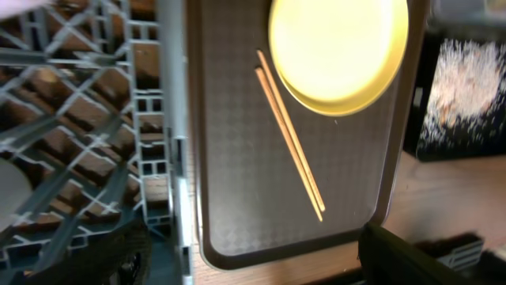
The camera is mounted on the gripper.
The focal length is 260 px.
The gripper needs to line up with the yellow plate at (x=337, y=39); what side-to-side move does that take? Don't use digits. right four inches
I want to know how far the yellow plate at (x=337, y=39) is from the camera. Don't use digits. twelve inches
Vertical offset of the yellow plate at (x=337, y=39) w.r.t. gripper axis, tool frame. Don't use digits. up two inches
